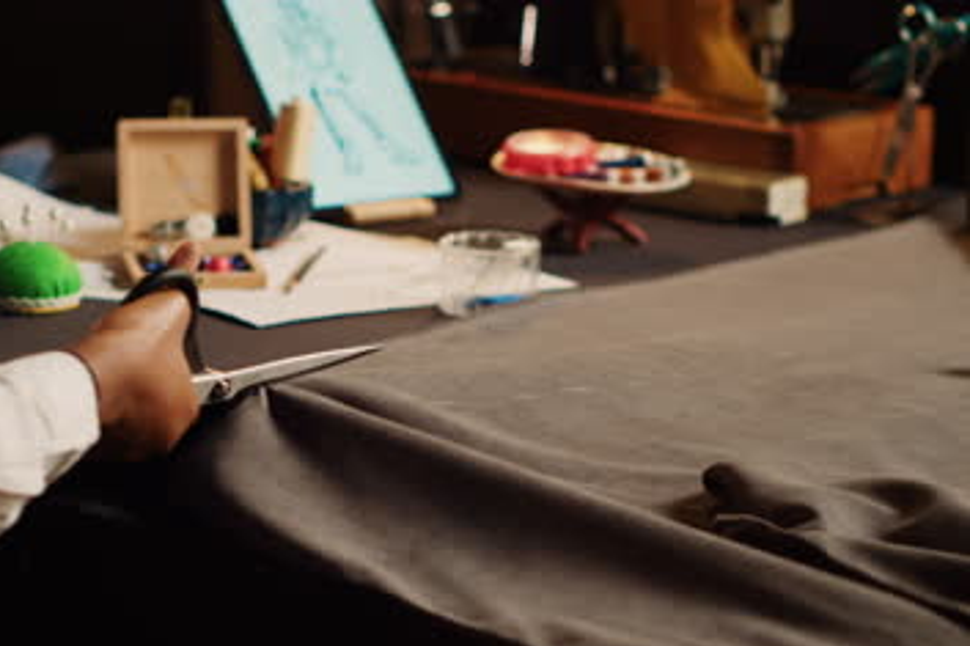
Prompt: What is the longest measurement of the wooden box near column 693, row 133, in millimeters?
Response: 520 mm.

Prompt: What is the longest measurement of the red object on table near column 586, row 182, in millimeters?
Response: 178 mm.

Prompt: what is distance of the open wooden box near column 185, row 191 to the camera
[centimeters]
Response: About 195.6 cm from the camera.

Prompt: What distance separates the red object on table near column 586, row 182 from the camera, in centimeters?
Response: 203.3 cm from the camera.

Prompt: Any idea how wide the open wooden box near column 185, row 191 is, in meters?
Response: Around 0.117 m, I'd say.

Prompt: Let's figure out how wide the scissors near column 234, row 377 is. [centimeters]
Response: Around 8.8 cm across.

